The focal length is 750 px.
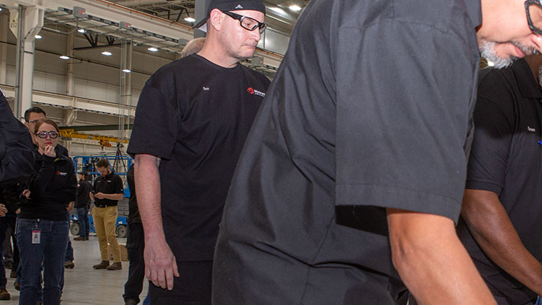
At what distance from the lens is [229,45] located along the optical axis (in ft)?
8.16

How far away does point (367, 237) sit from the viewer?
3.30ft

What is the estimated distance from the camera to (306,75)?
1004 mm

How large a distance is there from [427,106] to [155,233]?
1661 mm

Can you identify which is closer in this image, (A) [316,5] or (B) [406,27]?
(B) [406,27]

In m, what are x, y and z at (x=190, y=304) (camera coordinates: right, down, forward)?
(-0.24, 0.47, 2.35)

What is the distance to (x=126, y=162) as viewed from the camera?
53.6 ft

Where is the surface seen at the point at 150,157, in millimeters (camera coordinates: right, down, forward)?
(-365, 16, 2410)

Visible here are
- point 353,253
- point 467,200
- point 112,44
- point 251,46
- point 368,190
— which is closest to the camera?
point 368,190

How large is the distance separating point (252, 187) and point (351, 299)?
213 mm

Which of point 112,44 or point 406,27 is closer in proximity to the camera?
point 406,27

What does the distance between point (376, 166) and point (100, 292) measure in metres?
7.23

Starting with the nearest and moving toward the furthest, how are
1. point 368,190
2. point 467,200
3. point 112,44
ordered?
point 368,190 → point 467,200 → point 112,44

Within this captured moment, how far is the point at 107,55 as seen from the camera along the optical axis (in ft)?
81.0

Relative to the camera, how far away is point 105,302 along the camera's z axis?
22.9 feet

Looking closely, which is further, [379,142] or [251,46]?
[251,46]

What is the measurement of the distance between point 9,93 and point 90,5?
9.26m

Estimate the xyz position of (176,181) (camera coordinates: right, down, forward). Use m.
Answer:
(-0.29, 0.09, 2.42)

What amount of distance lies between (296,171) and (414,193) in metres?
0.24

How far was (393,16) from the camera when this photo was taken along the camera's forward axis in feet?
2.79

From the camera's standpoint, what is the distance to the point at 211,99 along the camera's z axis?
2.41 meters

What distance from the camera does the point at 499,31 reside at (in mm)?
940

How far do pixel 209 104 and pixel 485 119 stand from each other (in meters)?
0.88
